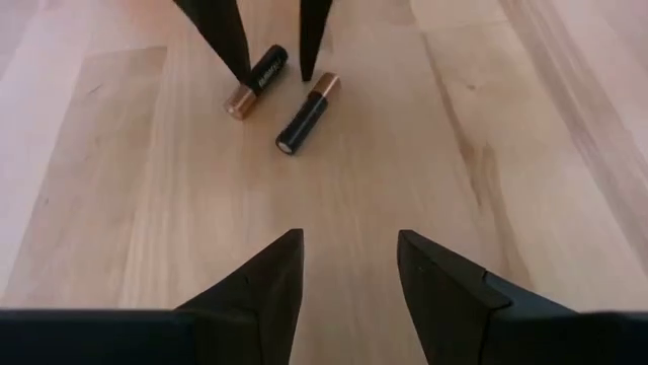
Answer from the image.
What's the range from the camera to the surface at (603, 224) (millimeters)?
119 millimeters.
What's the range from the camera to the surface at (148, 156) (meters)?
0.150 meters.
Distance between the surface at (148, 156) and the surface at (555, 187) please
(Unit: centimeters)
17.4 centimeters.
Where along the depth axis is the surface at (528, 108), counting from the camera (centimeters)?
14.5 centimeters.
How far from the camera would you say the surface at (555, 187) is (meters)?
0.127 meters.
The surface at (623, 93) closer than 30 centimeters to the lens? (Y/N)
Y.
